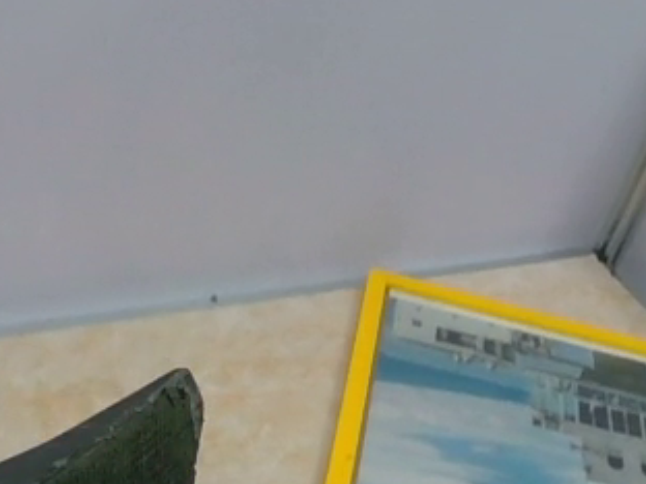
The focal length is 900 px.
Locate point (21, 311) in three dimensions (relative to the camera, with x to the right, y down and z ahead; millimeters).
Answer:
(-265, 63, 849)

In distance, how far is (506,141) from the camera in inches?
38.90

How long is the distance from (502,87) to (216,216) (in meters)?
0.326

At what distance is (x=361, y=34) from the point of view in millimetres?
829

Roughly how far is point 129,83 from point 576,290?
589 millimetres

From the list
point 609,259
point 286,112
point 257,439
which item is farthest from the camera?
point 609,259

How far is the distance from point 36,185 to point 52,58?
112 mm

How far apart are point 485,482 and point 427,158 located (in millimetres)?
352

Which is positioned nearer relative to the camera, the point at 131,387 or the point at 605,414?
the point at 131,387

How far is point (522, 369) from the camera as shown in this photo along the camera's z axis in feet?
3.000

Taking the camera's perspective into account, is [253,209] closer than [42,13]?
No

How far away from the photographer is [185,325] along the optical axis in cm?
88.3

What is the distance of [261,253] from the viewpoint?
0.932 metres

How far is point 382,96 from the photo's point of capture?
0.878 m

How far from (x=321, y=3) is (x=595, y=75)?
362mm

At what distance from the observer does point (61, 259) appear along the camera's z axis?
0.836m

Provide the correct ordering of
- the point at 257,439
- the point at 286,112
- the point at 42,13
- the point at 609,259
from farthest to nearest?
the point at 609,259, the point at 286,112, the point at 257,439, the point at 42,13

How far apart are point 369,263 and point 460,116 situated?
0.641 ft

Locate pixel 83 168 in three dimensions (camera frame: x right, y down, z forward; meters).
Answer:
(-0.196, -0.061, 0.792)

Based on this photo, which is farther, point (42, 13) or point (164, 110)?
point (164, 110)

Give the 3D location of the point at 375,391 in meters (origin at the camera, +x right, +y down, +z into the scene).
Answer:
(0.052, 0.142, 0.846)

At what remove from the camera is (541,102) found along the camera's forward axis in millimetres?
976

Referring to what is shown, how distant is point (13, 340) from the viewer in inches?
32.50
